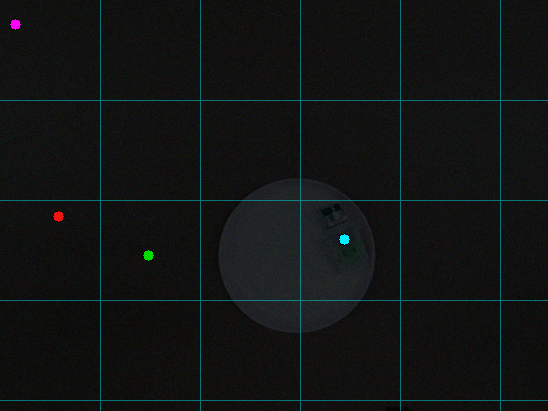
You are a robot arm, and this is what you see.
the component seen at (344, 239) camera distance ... 0.550m
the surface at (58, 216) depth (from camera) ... 0.579m
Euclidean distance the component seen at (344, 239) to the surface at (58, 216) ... 0.342m
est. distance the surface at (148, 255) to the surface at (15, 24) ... 0.308m
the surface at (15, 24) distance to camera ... 0.568m
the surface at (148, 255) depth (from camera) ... 0.581m
